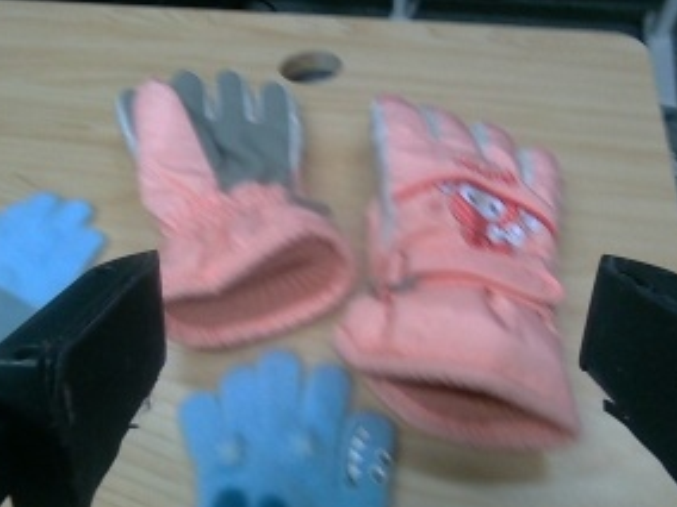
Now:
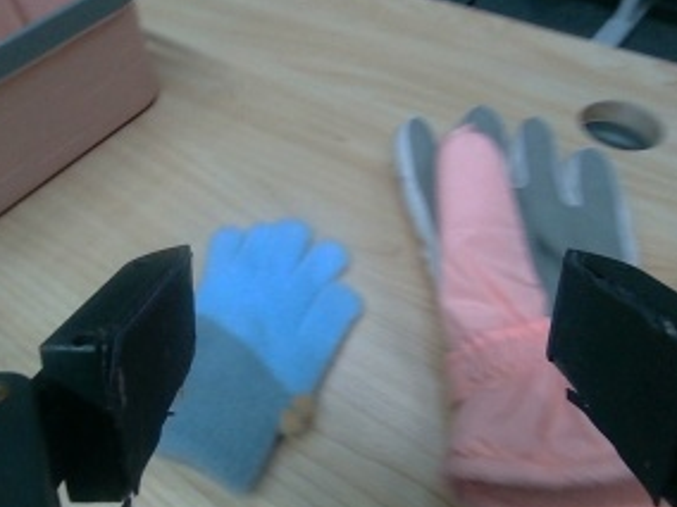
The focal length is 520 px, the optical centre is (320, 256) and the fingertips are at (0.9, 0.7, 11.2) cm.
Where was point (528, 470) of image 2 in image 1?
[189, 284]
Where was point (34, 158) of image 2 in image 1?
out of view
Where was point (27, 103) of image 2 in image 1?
out of view
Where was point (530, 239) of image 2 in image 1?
[211, 147]
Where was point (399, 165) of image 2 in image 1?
[121, 127]
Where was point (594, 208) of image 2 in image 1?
[275, 122]
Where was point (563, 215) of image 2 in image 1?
[248, 130]
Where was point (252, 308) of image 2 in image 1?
[7, 263]
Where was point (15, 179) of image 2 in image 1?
out of view
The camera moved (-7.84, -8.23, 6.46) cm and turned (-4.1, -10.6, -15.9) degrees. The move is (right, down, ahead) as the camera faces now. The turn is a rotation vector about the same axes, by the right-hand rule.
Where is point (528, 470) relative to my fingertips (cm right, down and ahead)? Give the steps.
Same point in image 1: (189, 284)
Lens distortion: small
Corrected for the turn = (189, 284) rotated by (4.1, 10.6, 15.9) degrees = (289, 224)
Disparity in y = 224 − 470 = -246 px
Pixels from centre = 224 − 256 = -32 px
Depth = (focal length × move down − pixels from centre × move ahead) / disparity = (520 × (-8.23) − (-32) × 6.46) / (-246) = (-4279.6 − (-206.72)) / (-246) = -4072.88 / (-246) = 16.6 cm
Right of the camera = (x − centre x) × depth / focal length = (528 − 320) × 16.6 / 520 = 6.6 cm
Down from the camera = (y − centre y) × depth / focal length = (470 − 256) × 16.6 / 520 = 6.8 cm
From the fingertips = (right, down, depth) − fingertips = (6.6, 6.8, 16.6) − (0.9, 0.7, 11.2) = (5.7, 6.1, 5.4) cm
Between the fingers? no
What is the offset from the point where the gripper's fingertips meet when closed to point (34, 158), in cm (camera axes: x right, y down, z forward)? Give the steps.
Same point in image 1: out of view, so can't triangulate
Depth by eye ≈ 30.3 cm
Right of the camera ≈ -16.8 cm
Down from the camera ≈ -5.8 cm
From the fingertips = (right, down, depth) − fingertips = (-16.8, -5.8, 30.3) − (0.9, 0.7, 11.2) = (-17.7, -6.5, 19.1) cm
Between the fingers? no
